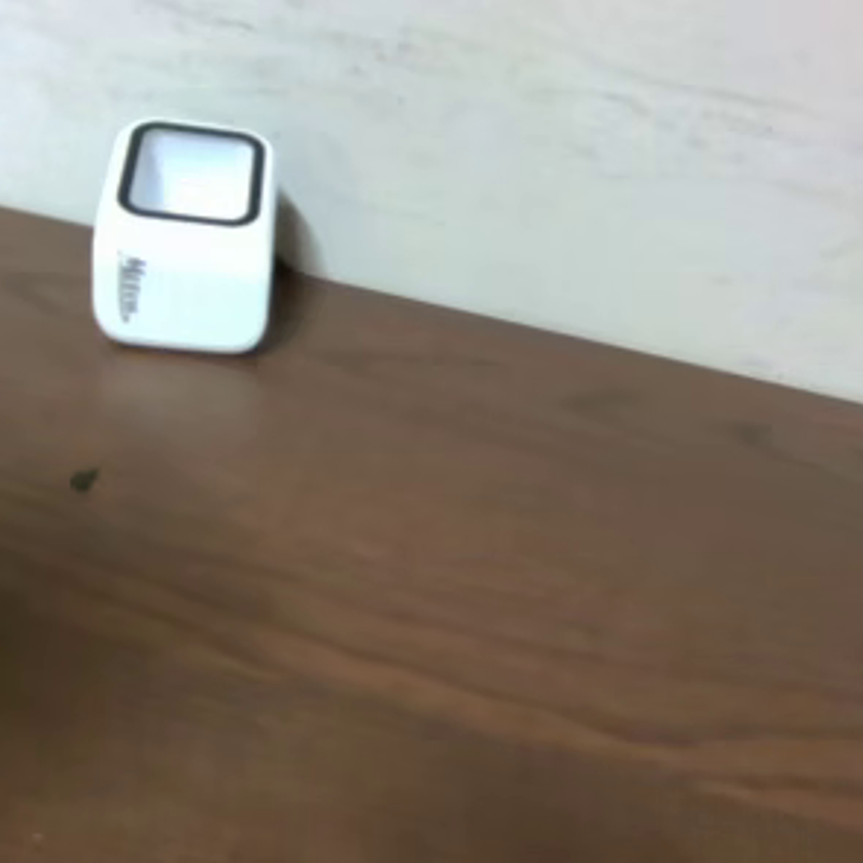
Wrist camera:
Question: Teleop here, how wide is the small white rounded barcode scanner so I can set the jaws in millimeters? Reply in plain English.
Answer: I'd say 86 millimetres.

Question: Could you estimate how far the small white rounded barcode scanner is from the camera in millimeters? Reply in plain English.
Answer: Maybe 493 millimetres.

